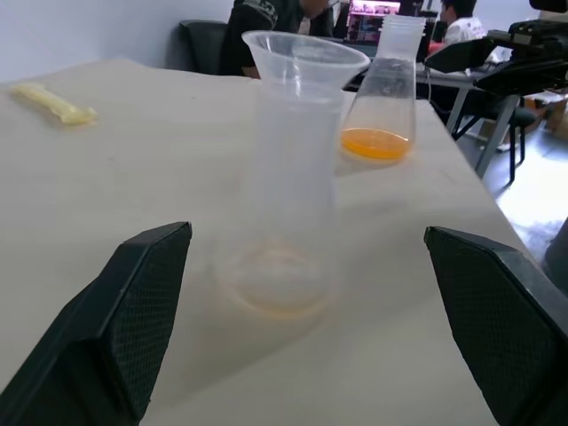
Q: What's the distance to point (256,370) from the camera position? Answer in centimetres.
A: 16.4 cm
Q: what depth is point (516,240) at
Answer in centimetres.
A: 29.4 cm
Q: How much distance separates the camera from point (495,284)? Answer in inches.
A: 2.7 in
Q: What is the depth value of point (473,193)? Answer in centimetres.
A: 37.2 cm
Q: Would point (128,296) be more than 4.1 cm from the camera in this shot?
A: Yes
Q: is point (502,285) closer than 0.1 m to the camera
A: Yes
